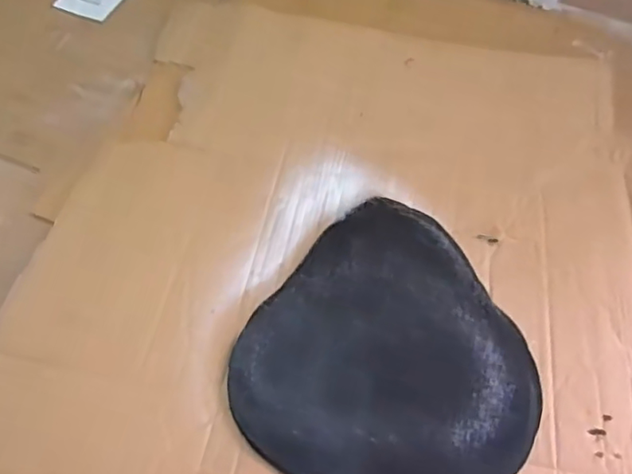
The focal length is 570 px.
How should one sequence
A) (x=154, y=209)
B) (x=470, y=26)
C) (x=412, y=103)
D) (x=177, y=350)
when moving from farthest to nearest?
(x=470, y=26), (x=412, y=103), (x=154, y=209), (x=177, y=350)

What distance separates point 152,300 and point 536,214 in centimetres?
55.1

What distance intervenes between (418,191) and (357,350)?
290 mm

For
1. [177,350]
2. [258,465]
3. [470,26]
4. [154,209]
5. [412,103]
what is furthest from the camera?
[470,26]

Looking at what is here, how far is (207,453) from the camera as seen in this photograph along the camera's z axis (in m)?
0.619

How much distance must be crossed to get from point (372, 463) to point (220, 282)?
0.289 m

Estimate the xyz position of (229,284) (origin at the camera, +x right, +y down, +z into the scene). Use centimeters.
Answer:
(-11.1, 6.1, 73.3)

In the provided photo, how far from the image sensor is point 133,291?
0.714 meters

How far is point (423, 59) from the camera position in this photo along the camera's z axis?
3.264 ft

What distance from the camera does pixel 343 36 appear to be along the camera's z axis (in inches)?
39.27

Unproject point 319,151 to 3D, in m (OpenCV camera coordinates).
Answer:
(0.006, -0.133, 0.889)

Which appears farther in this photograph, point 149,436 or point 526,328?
point 526,328

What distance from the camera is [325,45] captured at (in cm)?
98.3

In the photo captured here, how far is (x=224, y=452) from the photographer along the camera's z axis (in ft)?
2.042

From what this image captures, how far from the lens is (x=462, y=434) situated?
2.081 ft

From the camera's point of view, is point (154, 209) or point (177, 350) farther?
point (154, 209)

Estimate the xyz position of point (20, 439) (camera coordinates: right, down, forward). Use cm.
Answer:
(-31.2, 21.4, 59.9)

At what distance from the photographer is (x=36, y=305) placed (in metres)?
0.686

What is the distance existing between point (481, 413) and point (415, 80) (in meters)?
0.573

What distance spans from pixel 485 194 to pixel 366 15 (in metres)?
0.473

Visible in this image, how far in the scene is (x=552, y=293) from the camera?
753 millimetres

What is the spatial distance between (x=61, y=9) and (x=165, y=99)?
1.096 feet

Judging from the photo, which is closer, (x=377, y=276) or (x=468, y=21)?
(x=377, y=276)
